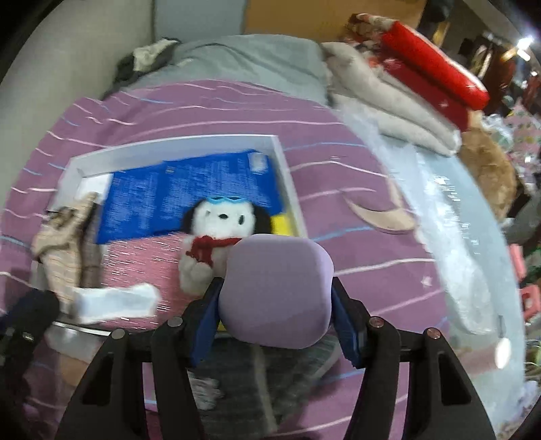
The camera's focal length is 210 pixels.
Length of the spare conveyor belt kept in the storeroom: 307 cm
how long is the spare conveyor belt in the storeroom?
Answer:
307 cm
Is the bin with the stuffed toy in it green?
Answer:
No, it's white.
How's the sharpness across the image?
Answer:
It's a bit soft overall, with the black parts at the left edge and the background top right looking blurry.
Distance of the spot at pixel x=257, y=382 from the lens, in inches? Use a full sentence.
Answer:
From where the picture was taken, the spot at pixel x=257, y=382 is about 3.4 inches away.
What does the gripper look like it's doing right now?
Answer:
It's holding a rounded object above a striped cloth with a white bin of items on it.
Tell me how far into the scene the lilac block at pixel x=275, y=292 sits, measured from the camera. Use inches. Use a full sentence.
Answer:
The lilac block at pixel x=275, y=292 is at a depth of 3.8 inches.
